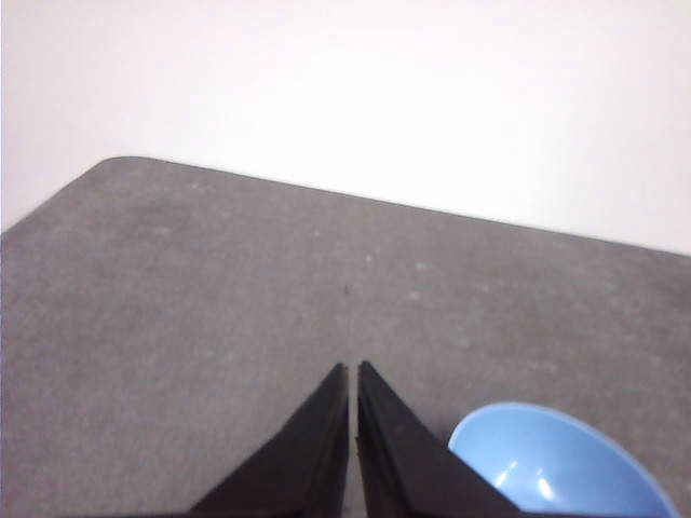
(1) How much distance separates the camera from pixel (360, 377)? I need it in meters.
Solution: 0.118
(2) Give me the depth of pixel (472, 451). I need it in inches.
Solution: 12.8
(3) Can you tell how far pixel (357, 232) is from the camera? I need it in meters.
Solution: 0.648
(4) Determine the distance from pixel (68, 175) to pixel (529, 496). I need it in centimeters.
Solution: 72.1
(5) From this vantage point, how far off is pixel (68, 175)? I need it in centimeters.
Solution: 72.2
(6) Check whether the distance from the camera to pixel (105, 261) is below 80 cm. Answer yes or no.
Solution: yes
